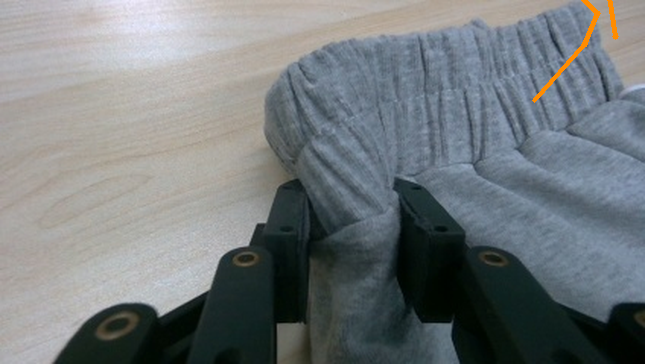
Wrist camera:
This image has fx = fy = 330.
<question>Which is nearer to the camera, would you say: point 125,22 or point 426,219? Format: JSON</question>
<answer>{"answer": "point 426,219"}</answer>
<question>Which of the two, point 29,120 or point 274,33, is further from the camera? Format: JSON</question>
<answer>{"answer": "point 274,33"}</answer>
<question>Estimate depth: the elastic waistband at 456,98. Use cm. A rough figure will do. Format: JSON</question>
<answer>{"answer_cm": 14}</answer>
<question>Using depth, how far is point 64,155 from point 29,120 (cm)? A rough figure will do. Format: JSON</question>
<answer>{"answer_cm": 2}</answer>
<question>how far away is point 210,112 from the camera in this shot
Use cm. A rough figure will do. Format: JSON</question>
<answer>{"answer_cm": 13}</answer>
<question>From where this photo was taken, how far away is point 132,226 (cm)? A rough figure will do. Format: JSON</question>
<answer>{"answer_cm": 11}</answer>
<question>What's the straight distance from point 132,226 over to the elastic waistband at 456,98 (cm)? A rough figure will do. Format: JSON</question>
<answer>{"answer_cm": 13}</answer>
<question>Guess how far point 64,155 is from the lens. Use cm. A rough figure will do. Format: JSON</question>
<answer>{"answer_cm": 12}</answer>
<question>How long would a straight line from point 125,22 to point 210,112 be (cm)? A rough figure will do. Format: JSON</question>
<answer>{"answer_cm": 6}</answer>
